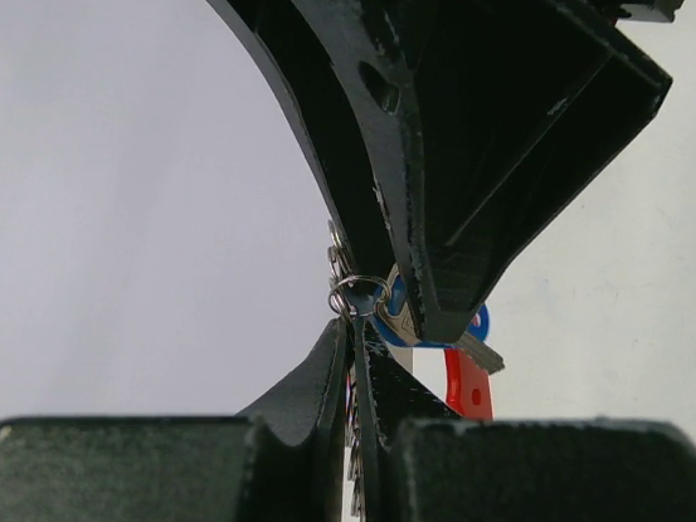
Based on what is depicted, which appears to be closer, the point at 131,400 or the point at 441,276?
the point at 441,276

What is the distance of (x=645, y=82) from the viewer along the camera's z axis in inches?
3.81

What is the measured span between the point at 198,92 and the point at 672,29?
618 millimetres

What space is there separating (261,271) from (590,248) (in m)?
0.473

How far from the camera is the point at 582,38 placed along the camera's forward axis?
0.293ft

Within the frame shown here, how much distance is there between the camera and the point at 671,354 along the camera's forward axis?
348mm

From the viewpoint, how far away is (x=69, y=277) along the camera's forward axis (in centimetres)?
64.7

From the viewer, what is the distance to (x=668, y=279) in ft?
1.197

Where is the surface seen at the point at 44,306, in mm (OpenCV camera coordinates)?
(-387, 58, 631)

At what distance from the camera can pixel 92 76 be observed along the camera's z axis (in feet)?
2.314

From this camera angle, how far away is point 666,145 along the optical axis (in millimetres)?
399

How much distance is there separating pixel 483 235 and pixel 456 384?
0.320ft

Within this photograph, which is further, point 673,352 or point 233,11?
point 673,352

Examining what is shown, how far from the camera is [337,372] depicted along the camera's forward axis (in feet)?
0.326

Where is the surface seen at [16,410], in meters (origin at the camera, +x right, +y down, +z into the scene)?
(-0.403, 0.182, 0.598)

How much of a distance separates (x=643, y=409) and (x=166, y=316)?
0.574 m

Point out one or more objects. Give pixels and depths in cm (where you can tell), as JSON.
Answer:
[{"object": "blue-headed key", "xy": [480, 351], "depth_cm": 16.1}, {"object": "wire ring", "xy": [358, 293]}, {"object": "red tag", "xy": [468, 386], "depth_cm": 19.5}]

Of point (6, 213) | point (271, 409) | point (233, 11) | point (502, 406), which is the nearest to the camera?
point (271, 409)
